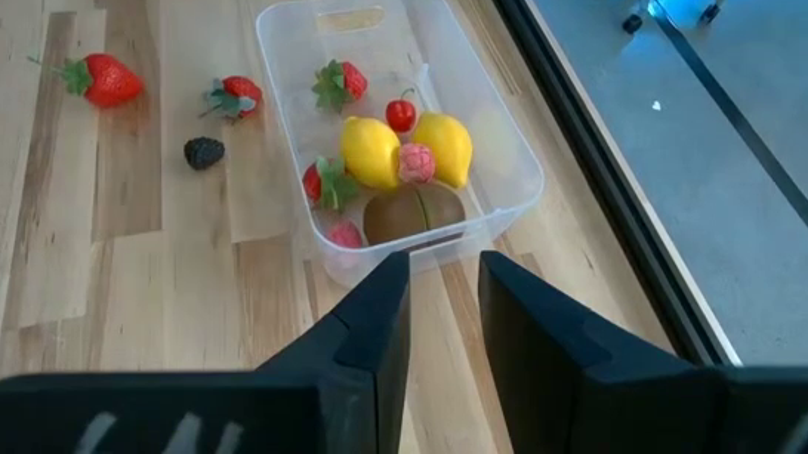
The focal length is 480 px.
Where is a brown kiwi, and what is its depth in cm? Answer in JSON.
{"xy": [404, 215], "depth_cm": 30.1}
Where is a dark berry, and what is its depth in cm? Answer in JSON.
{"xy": [202, 151], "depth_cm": 33.5}
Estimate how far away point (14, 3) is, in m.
0.404
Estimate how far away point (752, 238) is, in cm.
140.9
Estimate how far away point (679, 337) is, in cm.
31.6
